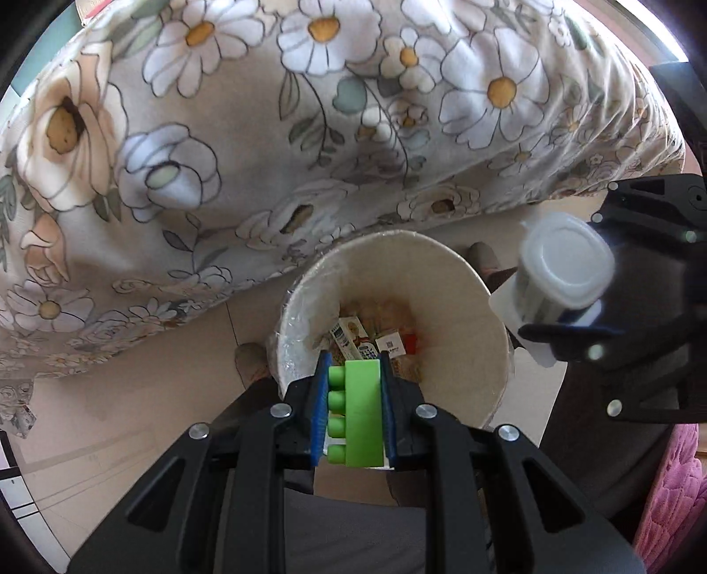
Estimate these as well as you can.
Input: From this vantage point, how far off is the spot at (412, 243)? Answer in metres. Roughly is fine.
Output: 0.29 m
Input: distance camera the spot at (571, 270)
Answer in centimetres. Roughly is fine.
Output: 9 cm
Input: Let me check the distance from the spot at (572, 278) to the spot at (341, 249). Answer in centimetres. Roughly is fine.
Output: 21 cm
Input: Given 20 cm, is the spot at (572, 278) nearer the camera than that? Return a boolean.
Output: True
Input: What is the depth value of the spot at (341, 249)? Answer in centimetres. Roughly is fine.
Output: 27 cm
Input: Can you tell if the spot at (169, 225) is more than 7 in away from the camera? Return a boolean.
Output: False
